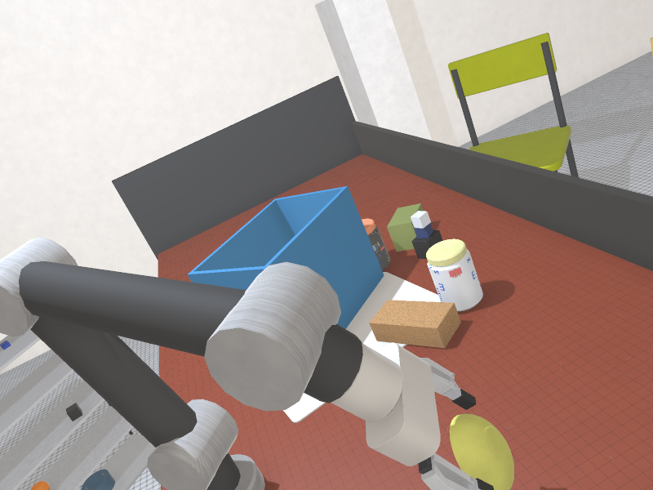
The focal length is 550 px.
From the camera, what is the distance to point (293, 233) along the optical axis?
4.131 feet

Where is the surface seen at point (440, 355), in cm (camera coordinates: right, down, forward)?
(18.6, 18.0, 90.2)

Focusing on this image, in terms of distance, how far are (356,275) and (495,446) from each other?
1.888 ft

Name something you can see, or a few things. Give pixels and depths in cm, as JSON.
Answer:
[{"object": "box", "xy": [415, 322], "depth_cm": 92.8}, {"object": "block", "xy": [403, 227], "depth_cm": 124.7}, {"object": "jar", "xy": [454, 273], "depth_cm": 94.2}, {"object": "bowl", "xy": [481, 451], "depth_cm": 56.1}]

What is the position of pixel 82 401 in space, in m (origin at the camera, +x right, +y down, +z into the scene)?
(-0.926, 0.592, 2.098)

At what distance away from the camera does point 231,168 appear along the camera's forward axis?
1992 mm

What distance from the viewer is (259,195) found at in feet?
6.727

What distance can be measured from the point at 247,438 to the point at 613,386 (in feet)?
1.809

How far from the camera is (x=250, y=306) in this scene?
44.2 centimetres

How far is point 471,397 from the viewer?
0.612 m

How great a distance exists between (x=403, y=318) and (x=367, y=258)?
23.4cm

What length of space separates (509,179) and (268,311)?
2.856 ft

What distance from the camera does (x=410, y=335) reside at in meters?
0.940

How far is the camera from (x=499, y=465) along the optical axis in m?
0.562

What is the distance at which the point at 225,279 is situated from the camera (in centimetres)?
98.2

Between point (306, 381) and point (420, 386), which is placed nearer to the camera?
point (306, 381)

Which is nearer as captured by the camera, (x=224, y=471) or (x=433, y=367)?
(x=433, y=367)

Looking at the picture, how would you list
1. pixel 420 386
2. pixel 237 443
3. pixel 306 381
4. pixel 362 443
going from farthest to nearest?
pixel 237 443 → pixel 362 443 → pixel 420 386 → pixel 306 381
